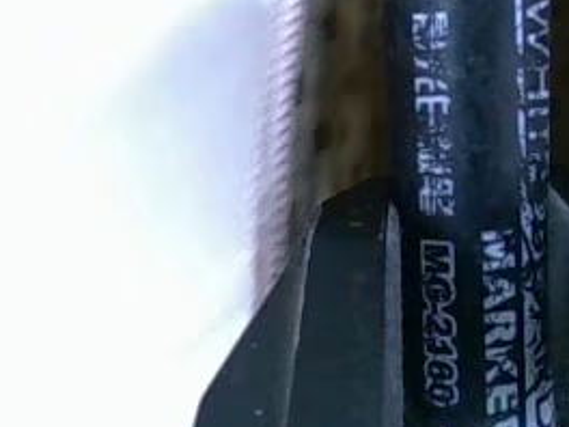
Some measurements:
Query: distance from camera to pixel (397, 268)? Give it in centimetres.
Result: Around 8.1 centimetres.
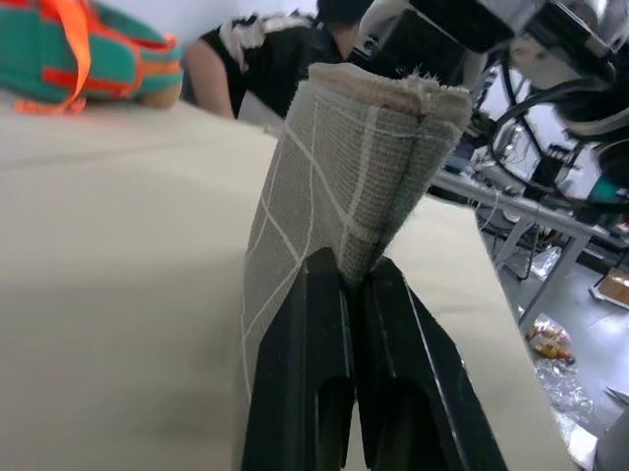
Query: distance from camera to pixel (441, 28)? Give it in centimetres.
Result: Around 18.4 centimetres.
